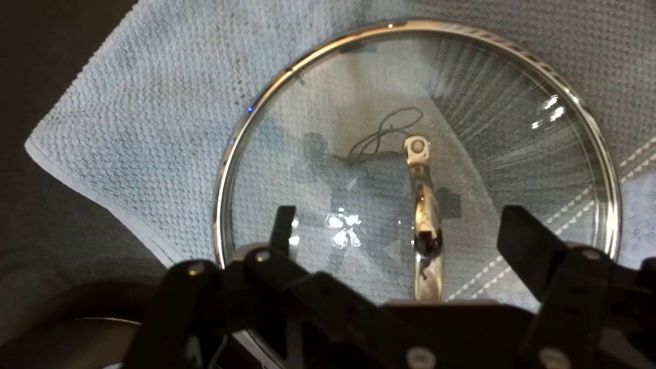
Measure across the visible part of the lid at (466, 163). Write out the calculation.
Real size ≈ 24.1 cm
Endpoints: (225, 155), (612, 168)
Size in pixels = √((612 - 225)² + (168 - 155)²) = 387 px
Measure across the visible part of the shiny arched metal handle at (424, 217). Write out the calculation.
Real size ≈ 1.2 cm
Endpoints: (414, 218), (439, 217)
Size in pixels = √((439 - 414)² + (218 - 217)²) = 25 px
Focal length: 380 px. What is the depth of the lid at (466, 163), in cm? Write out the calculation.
Depth = focal length × real size / size in pixels = 380 × 24.1 / 387 = 23.7 cm
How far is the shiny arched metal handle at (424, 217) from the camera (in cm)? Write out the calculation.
Depth = focal length × real size / size in pixels = 380 × 1.2 / 25 = 18.2 cm
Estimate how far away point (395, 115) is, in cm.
23.8
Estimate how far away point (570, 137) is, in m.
0.23
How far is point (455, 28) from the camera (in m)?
0.22
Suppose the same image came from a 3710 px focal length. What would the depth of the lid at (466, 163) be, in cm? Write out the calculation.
Depth = focal length × real size / size in pixels = 3710 × 24.1 / 387 = 231.0 cm
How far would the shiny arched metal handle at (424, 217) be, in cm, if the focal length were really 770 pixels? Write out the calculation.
Depth = focal length × real size / size in pixels = 770 × 1.2 / 25 = 37.0 cm
